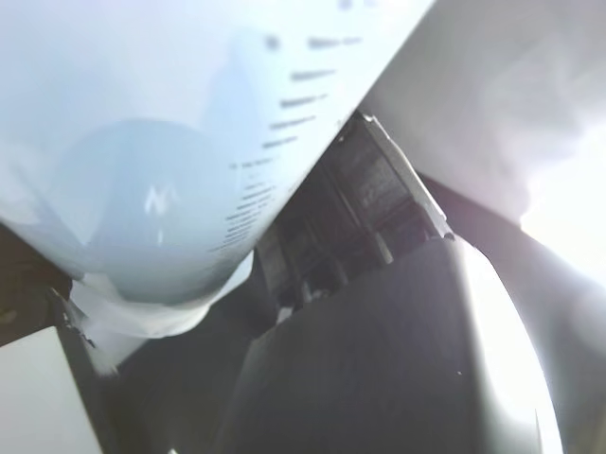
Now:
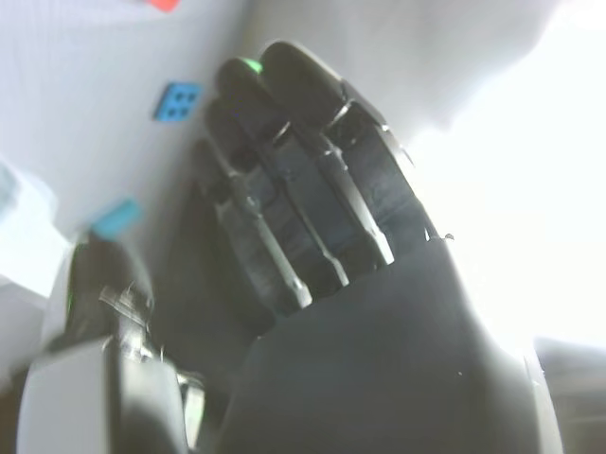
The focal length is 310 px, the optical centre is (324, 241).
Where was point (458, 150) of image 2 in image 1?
out of view
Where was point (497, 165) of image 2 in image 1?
out of view
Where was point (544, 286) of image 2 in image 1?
out of view
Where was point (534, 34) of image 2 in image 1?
out of view
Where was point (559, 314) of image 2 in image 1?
out of view
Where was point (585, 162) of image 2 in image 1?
out of view
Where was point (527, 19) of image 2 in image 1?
out of view
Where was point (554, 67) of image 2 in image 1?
out of view
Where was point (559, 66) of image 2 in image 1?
out of view
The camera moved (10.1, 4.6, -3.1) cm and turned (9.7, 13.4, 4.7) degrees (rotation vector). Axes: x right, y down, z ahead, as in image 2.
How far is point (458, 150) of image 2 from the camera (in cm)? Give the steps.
In image 1: out of view, so can't triangulate
Depth by eye ≈ 42.7 cm
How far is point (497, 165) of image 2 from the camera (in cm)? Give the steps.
In image 1: out of view, so can't triangulate
Depth by eye ≈ 42.8 cm
